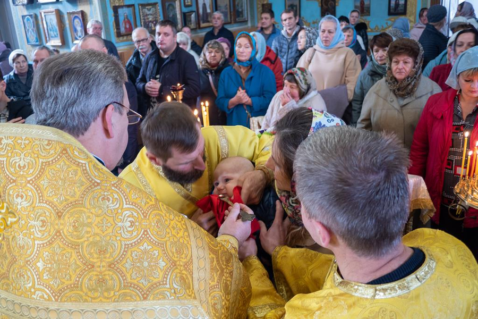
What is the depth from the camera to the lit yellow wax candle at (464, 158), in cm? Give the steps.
Edges: (466, 130), (462, 179)
True size across the view ~ 25.3 cm
Apparent size = sqrt((466 - 462)**2 + (179 - 130)**2) = 49 px
Focal length ~ 420 px
Distance from the camera = focal length * true size / apparent size = 420 * 25.3 / 49 = 216.9 cm
